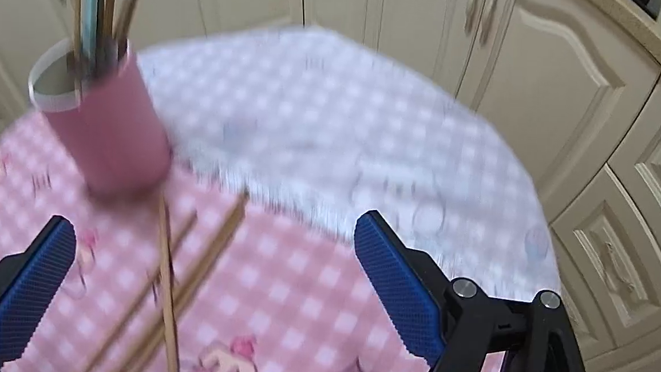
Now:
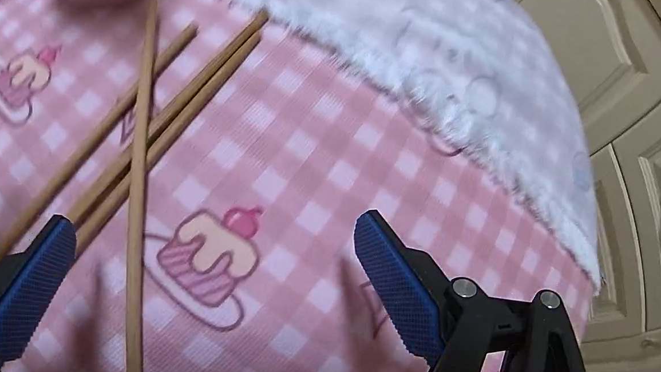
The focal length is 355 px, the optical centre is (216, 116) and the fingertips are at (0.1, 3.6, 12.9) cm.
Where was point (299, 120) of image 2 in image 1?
[276, 273]
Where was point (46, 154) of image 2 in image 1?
[101, 315]
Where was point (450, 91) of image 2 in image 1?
[397, 224]
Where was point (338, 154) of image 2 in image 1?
[307, 293]
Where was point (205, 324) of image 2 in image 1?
out of view
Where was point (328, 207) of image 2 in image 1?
[302, 331]
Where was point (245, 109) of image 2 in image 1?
[237, 271]
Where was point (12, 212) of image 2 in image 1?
[81, 354]
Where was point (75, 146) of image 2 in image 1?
[122, 308]
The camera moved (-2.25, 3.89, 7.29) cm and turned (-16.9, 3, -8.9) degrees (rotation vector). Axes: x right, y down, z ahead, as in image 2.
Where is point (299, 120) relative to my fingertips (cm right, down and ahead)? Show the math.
Same point in image 1: (276, 273)
Lens distortion: noticeable, but triangulation still works here
Corrected for the turn = (276, 273) rotated by (16.9, -3, 8.9) degrees = (238, 164)
Parallax in x = 238 − 299 = -61 px
Pixels from centre = 238 − 216 = 22 px
Depth = (focal length × move right − pixels from centre × move ahead) / parallax = (355 × (-2.25) − 22 × 7.29) / (-61) = (-798.75 − 160.38) / (-61) = -959.13 / (-61) = 15.7 cm
Right of the camera = (x − centre x) × depth / focal length = (299 − 216) × 15.7 / 355 = 3.7 cm
Down from the camera = (y − centre y) × depth / focal length = (120 − 116) × 15.7 / 355 = 0.2 cm
Offset = (right, down, depth) − fingertips = (3.7, 0.2, 15.7) − (0.1, 3.6, 12.9) = (3.6, -3.4, 2.8) cm
If I closed now, would that point be between the fingertips? no
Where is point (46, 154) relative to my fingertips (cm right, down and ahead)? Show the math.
Same point in image 1: (101, 315)
Lens distortion: too large to triangulate
Depth by eye ≈ 16.1 cm
Right of the camera ≈ -8.5 cm
Down from the camera ≈ 1.9 cm
Offset = (right, down, depth) − fingertips = (-8.5, 1.9, 16.1) − (0.1, 3.6, 12.9) = (-8.6, -1.7, 3.2) cm
If I closed now, would that point be between the fingertips? no
